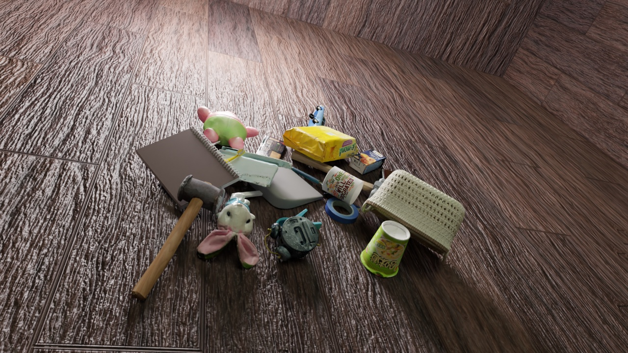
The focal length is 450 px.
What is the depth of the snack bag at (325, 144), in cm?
142.3
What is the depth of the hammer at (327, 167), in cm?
135.6
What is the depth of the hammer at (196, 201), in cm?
91.6
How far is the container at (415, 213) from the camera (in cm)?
115.7
